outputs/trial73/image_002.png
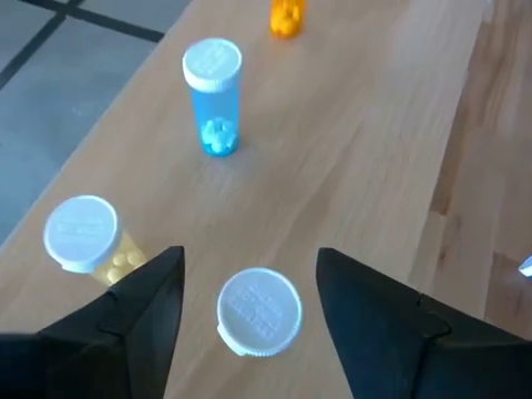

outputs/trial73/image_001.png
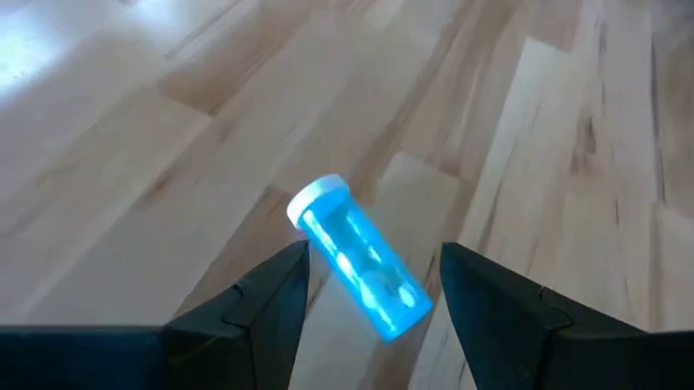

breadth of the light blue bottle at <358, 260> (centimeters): 2.3
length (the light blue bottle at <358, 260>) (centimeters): 6.5
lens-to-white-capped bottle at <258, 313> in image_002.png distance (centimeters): 11.2
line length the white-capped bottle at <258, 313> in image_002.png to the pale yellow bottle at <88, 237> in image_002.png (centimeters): 6.4
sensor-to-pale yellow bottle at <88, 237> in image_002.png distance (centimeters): 12.6
